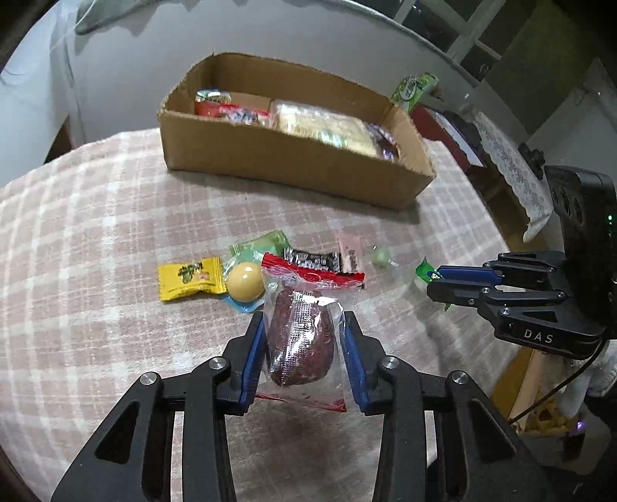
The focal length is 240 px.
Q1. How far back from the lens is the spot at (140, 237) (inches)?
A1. 5.9

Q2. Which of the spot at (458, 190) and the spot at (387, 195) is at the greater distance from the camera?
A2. spot at (458, 190)

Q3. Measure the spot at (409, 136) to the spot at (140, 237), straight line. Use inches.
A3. 11.8

